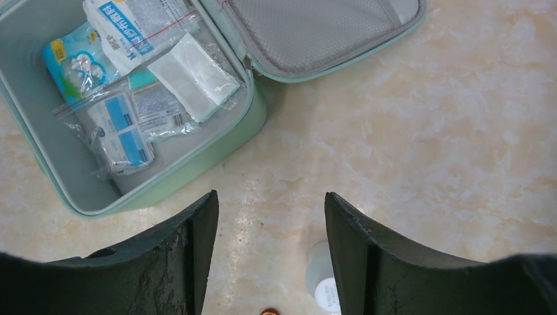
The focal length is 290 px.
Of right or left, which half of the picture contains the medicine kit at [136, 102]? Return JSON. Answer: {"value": "left"}
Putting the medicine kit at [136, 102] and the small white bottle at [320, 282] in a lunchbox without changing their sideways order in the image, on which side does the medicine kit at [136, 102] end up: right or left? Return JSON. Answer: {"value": "left"}
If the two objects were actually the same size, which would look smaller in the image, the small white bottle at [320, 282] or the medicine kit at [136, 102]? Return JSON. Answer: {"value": "the medicine kit"}
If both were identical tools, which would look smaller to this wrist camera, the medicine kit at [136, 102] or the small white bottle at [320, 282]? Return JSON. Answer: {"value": "the medicine kit"}
